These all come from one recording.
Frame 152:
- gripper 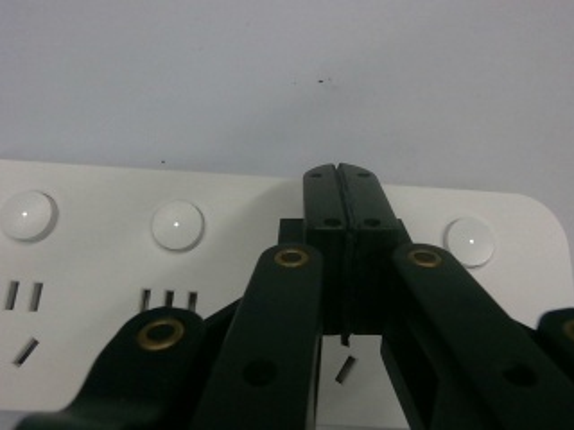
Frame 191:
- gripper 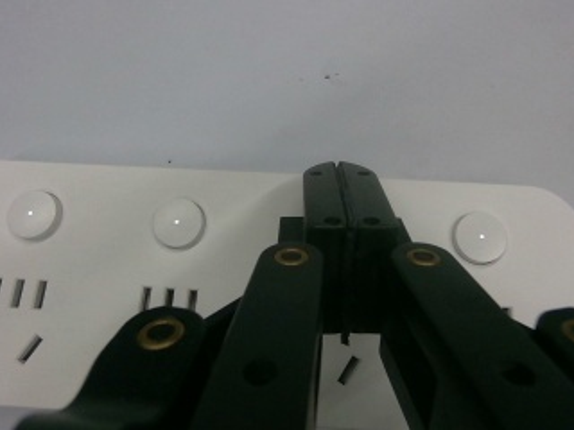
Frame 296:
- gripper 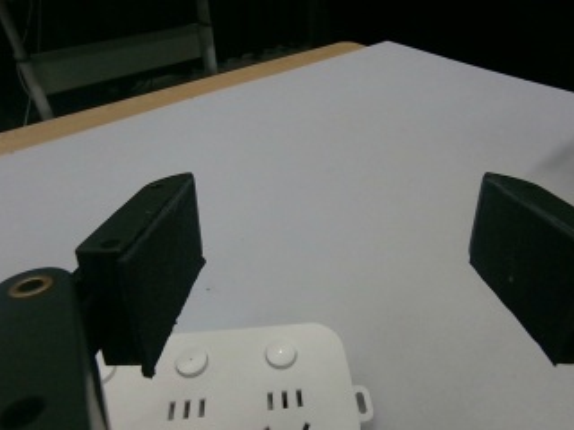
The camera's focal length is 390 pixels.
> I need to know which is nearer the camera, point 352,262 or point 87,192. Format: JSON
{"estimate": "point 352,262"}
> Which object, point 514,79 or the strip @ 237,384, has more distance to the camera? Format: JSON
{"estimate": "point 514,79"}
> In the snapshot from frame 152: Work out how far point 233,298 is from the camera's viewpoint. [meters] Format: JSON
{"estimate_m": 0.109}
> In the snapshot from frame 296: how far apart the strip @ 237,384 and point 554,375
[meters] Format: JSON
{"estimate_m": 0.174}
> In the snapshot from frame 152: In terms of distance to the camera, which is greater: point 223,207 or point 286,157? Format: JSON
{"estimate": "point 286,157"}
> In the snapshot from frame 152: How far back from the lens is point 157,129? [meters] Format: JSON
{"estimate_m": 0.159}
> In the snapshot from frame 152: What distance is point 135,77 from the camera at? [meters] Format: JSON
{"estimate_m": 0.165}
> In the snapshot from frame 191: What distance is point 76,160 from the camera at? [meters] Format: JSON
{"estimate_m": 0.159}
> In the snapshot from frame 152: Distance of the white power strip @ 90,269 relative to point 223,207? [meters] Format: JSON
{"estimate_m": 0.040}
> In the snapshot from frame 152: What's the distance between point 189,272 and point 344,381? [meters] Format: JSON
{"estimate_m": 0.052}
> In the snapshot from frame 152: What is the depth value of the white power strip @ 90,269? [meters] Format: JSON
{"estimate_m": 0.112}
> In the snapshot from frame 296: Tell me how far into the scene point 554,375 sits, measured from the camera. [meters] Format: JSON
{"estimate_m": 0.206}
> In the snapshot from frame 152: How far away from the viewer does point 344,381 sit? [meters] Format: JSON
{"estimate_m": 0.103}
